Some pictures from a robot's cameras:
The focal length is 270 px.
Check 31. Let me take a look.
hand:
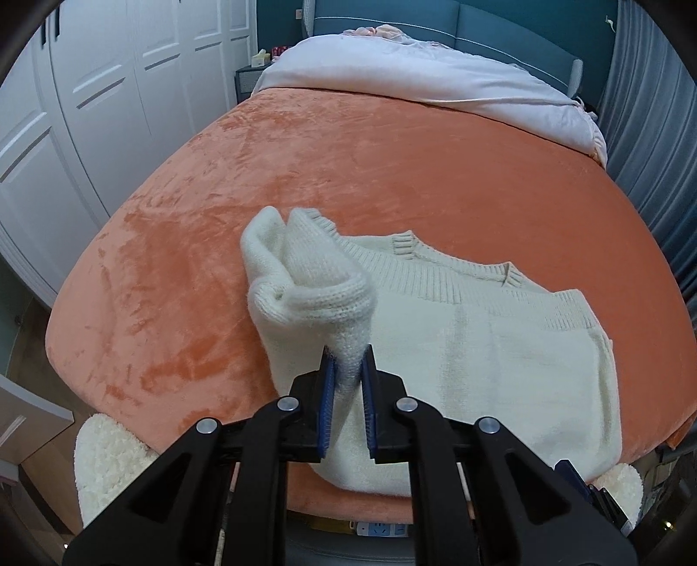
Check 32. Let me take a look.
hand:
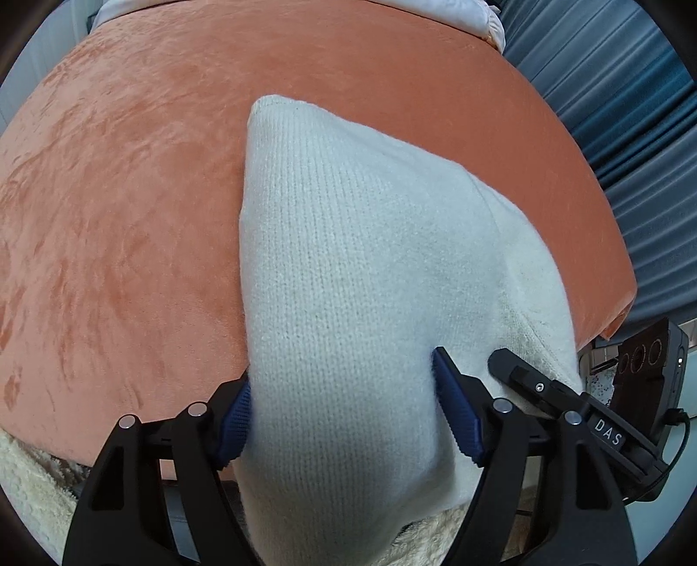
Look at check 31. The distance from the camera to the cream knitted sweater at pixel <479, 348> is 23.1 centimeters.
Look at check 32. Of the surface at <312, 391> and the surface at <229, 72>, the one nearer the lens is the surface at <312, 391>.
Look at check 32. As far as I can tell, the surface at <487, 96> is 47.3 centimeters from the camera.
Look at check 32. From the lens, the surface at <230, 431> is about 7.2 centimeters away.
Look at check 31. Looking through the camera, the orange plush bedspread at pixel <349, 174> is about 44.3 centimeters away.
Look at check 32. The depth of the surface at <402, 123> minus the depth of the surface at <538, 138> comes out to -20.6 centimeters.
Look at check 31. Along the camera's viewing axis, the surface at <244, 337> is 26.0 centimeters out.
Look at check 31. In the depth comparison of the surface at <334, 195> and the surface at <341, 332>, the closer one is the surface at <341, 332>.
